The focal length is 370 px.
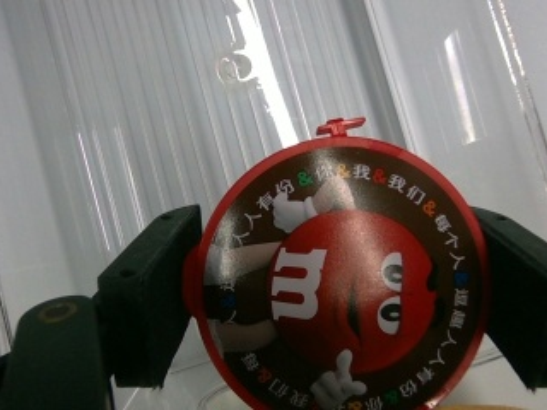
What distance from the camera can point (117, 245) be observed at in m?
0.169

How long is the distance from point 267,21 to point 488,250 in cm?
15.3

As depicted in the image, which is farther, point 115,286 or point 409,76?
point 409,76

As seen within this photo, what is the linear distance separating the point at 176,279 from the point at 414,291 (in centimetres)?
4.7

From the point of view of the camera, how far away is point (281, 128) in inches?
6.96

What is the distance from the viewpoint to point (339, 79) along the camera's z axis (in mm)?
181

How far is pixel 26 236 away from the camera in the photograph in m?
0.167

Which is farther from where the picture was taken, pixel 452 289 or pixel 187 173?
pixel 187 173

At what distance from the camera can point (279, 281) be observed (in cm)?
6.7

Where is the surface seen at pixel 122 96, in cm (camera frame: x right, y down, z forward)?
(-6.9, -5.0, 17.4)

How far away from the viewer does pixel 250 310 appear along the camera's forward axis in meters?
0.069

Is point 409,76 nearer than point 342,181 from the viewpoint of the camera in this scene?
No

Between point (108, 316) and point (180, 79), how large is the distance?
136 mm

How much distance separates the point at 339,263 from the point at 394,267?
0.010 m

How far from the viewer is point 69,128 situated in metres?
0.171

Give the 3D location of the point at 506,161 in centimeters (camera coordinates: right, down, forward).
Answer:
(12.2, -2.3, 18.6)

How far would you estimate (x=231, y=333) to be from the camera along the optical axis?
0.229 ft
